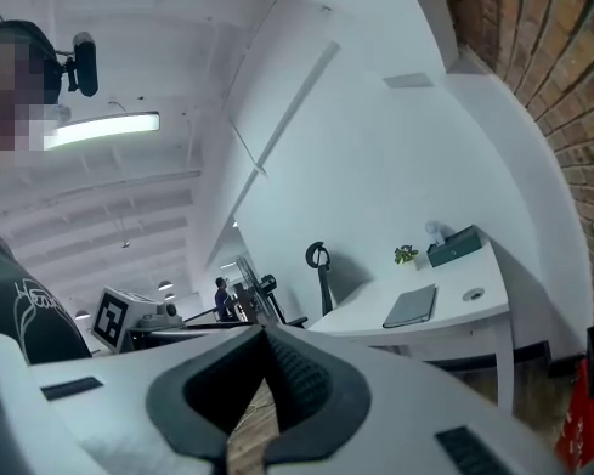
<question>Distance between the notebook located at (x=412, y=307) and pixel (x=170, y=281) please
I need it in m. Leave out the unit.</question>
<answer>5.89</answer>
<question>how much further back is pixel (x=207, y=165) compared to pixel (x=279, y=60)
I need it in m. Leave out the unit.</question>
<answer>1.48</answer>
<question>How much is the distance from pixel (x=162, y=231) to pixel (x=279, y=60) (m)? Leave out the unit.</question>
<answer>4.13</answer>
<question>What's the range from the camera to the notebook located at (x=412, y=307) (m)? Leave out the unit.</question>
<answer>0.54</answer>
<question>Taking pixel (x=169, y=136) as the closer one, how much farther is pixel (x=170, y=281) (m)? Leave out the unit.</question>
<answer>2.58</answer>
